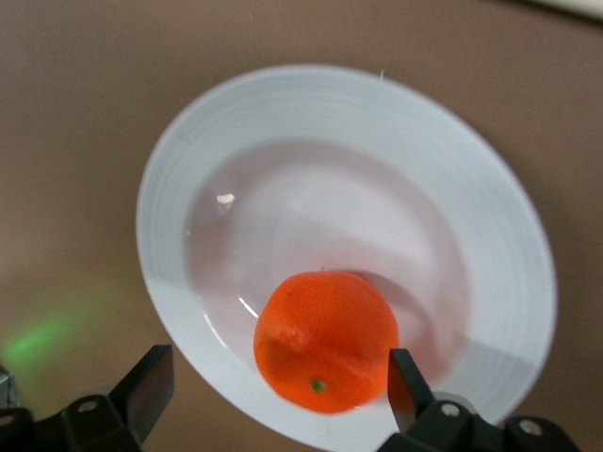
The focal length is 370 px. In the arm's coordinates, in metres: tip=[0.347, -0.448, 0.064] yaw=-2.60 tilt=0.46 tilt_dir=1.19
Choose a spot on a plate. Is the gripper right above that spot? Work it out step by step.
Plate: at (225, 123)
Going straight down, the gripper lands at: (281, 367)
Gap right in the picture ≈ -0.044 m
Gap up in the picture ≈ 0.103 m
Picture right, in the arm's axes = (cos(yaw), sin(yaw)) = (cos(-2.60), sin(-2.60)) = (-0.857, -0.516)
Picture up, in the arm's axes = (-sin(yaw), cos(yaw)) = (0.516, -0.857)
Move = gap right × picture right + gap up × picture up = -0.044 × (-0.857, -0.516) + 0.103 × (0.516, -0.857) = (0.091, -0.066) m
Target = tip + move = (0.347, -0.448) + (0.091, -0.066) = (0.438, -0.514) m
Length of the move = √(0.091² + (-0.066)²) = 0.112 m
Lined up (within 0.02 m)? 0.112 ≥ 0.02, so no
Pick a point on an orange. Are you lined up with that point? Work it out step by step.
Orange: at (325, 342)
Going straight down, the gripper lands at: (281, 367)
Gap right in the picture ≈ 0.020 m
Gap up in the picture ≈ 0.017 m
Picture right, in the arm's axes = (cos(yaw), sin(yaw)) = (cos(-2.60), sin(-2.60)) = (-0.857, -0.516)
Picture up, in the arm's axes = (-sin(yaw), cos(yaw)) = (0.516, -0.857)
Move = gap right × picture right + gap up × picture up = 0.020 × (-0.857, -0.516) + 0.017 × (0.516, -0.857) = (-0.008, -0.025) m
Target = tip + move = (0.347, -0.448) + (-0.008, -0.025) = (0.339, -0.473) m
Length of the move = √((-0.008)² + (-0.025)²) = 0.026 m
Lined up (within 0.02 m)? 0.026 ≥ 0.02, so no
